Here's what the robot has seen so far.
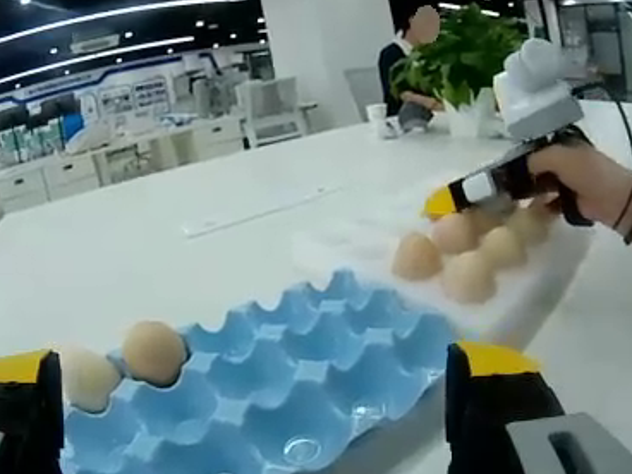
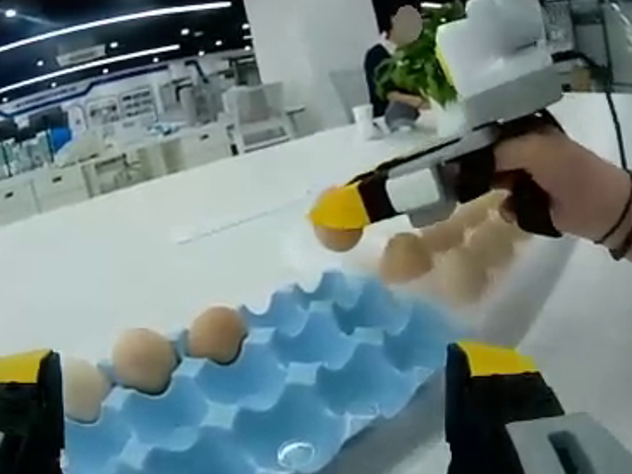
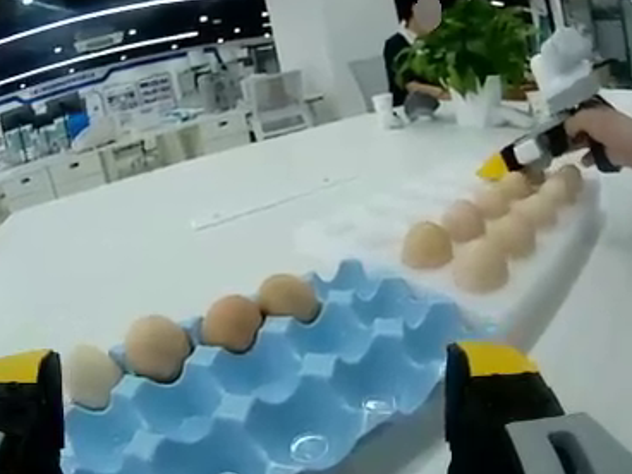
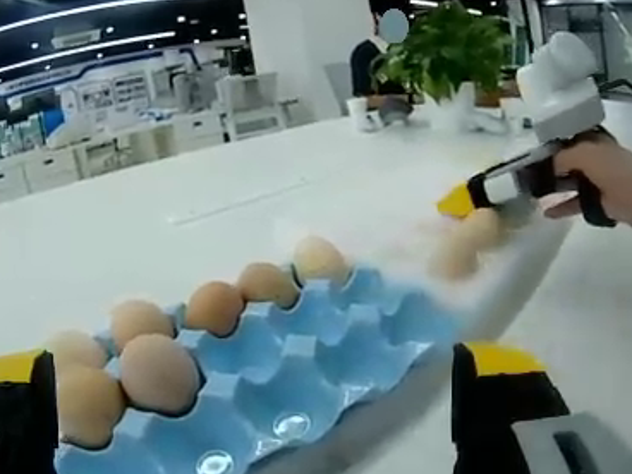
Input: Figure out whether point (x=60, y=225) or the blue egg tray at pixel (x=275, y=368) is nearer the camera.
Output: the blue egg tray at pixel (x=275, y=368)
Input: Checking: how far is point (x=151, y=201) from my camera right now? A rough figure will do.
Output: 0.6 meters
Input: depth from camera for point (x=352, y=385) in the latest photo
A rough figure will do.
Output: 0.2 meters
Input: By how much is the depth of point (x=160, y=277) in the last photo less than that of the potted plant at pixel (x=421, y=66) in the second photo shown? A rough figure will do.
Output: 0.4 meters
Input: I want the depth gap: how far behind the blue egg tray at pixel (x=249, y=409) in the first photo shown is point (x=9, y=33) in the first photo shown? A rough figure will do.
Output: 3.1 meters
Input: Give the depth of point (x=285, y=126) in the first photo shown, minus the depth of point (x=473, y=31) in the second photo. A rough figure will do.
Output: 2.9 meters
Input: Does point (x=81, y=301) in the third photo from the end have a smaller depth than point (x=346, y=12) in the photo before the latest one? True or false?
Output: true
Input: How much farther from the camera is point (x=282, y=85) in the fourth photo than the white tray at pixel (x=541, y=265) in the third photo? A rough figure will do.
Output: 3.4 meters
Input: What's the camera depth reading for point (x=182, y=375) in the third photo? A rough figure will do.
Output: 0.2 meters
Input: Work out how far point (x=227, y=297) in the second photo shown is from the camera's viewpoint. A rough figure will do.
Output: 0.4 meters
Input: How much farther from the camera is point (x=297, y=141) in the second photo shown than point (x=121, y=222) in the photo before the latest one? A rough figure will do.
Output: 0.6 meters
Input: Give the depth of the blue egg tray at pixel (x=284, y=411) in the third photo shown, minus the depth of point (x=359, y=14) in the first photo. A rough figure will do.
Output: -3.2 meters
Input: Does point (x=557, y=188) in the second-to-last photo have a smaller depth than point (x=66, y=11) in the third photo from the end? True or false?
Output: true
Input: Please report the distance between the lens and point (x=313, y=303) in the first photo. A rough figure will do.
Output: 0.3 meters
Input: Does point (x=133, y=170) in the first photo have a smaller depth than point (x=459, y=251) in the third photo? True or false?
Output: false
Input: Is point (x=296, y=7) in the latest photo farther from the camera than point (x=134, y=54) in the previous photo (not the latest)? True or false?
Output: false
